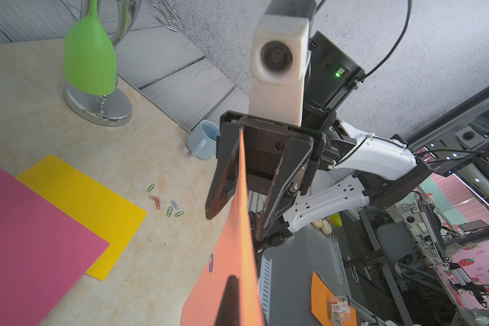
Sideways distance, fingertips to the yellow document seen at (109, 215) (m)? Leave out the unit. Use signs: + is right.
-0.249
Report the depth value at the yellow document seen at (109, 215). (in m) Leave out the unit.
0.378
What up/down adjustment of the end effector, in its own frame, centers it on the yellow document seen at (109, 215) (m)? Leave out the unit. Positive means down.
0.152
